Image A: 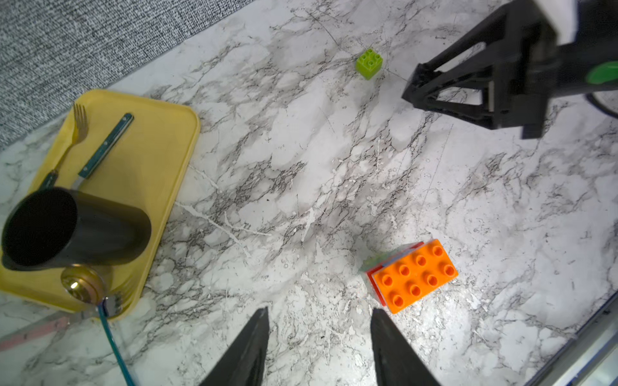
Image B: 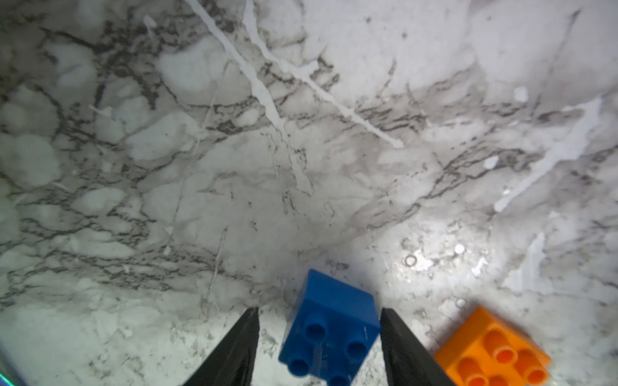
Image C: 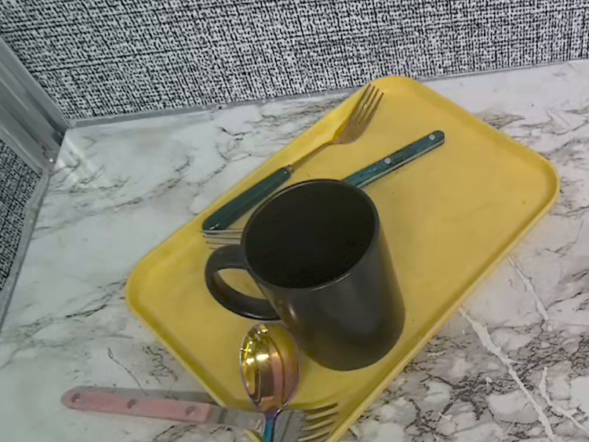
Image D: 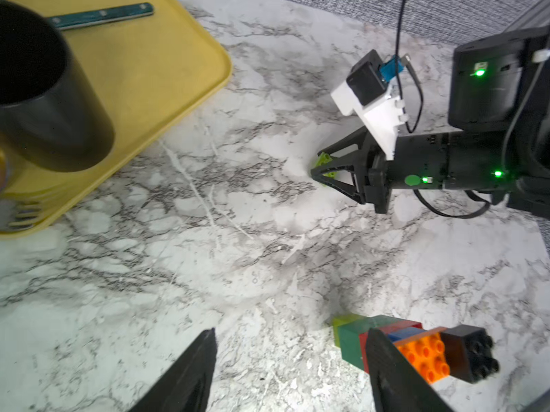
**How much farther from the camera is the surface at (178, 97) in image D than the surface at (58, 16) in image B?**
20.9 cm

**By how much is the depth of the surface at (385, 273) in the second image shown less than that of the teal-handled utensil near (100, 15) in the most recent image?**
18.0 cm

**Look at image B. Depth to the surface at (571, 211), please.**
8.1 cm

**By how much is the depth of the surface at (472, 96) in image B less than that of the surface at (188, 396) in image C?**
32.4 cm

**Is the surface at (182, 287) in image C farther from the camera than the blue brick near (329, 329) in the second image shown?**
Yes

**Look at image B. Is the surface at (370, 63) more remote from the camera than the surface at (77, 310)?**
No

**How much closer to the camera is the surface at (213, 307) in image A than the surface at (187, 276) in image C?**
18.2 cm

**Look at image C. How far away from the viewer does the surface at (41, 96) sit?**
63.6 cm

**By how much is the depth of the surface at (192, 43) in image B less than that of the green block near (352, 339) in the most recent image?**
14.6 cm

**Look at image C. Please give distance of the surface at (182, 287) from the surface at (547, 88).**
35.8 cm

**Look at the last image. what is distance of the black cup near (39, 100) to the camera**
16.2 cm

